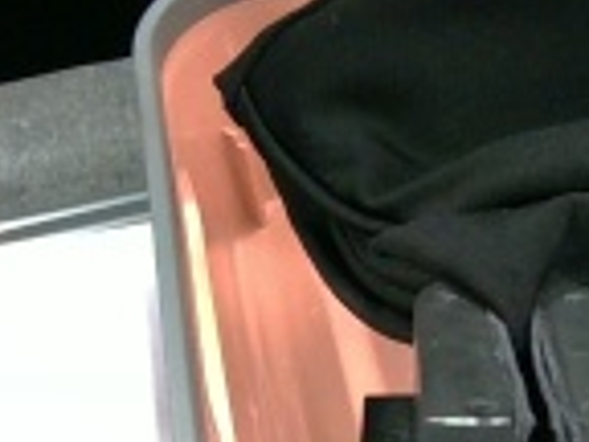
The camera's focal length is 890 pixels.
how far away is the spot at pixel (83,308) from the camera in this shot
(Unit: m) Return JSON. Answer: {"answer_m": 0.302}
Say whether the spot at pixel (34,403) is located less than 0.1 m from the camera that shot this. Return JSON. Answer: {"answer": false}
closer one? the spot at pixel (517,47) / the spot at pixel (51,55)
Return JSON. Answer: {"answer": "spot at pixel (517,47)"}
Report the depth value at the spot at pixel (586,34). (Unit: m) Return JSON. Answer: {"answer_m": 0.135}
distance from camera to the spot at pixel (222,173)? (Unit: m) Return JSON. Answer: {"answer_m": 0.282}
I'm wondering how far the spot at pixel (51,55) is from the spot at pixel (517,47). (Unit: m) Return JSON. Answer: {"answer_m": 1.204}
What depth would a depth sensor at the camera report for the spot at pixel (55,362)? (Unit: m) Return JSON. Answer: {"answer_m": 0.289}
